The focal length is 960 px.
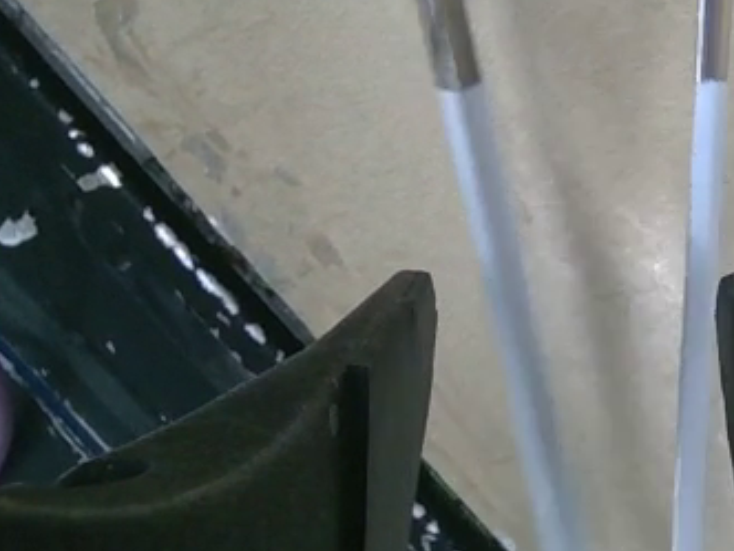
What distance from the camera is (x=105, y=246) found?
0.834ft

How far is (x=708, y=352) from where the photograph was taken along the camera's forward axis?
0.204m

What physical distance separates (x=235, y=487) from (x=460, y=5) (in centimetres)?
14.9

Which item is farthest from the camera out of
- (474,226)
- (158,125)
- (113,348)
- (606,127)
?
(113,348)

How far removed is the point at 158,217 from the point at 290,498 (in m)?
0.172

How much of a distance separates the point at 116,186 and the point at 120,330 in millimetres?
38

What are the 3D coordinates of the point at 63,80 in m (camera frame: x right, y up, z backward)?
(-0.071, 0.048, -0.248)

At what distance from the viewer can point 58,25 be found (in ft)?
0.789

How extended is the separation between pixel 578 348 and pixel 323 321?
63mm

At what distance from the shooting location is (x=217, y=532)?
0.067 meters

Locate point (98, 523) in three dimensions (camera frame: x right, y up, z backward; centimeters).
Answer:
(-1.3, -1.2, -5.2)

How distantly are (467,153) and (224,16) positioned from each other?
0.208ft

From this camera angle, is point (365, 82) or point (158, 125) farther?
point (158, 125)

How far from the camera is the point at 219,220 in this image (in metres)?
0.242

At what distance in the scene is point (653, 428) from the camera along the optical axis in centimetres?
21.6

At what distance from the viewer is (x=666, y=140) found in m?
0.192

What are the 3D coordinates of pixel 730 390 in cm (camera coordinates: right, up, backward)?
(5.2, -1.7, -13.3)

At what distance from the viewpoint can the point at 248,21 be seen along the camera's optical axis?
221 millimetres

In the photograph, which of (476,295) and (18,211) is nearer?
(476,295)

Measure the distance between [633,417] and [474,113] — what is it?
7.9 cm

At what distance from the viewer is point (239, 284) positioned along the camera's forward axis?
248 mm

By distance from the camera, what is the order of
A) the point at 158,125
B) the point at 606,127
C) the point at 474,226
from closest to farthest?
the point at 606,127 < the point at 474,226 < the point at 158,125

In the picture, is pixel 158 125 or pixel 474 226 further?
pixel 158 125
